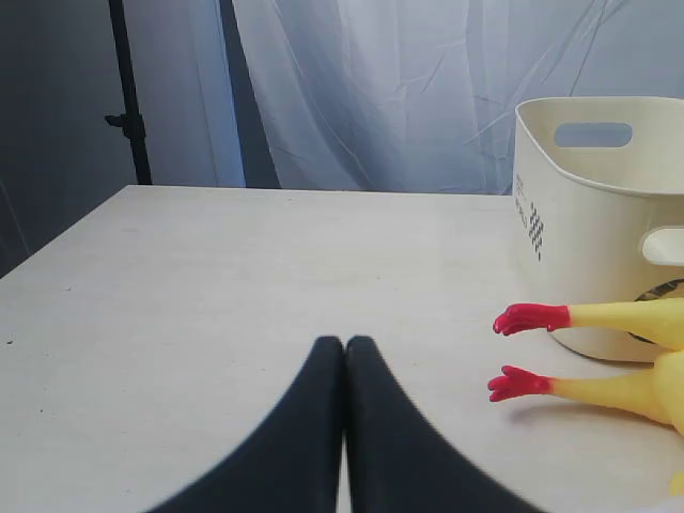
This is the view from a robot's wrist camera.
1. Give the pixel coordinates of a black stand. Answer "can't see it" if you can't see it.
(129, 97)
2. Is the spot at (176, 67) nearer to the camera than the spot at (244, 200), or the other way round?
The spot at (244, 200).
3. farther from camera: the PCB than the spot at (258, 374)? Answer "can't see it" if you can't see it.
can't see it
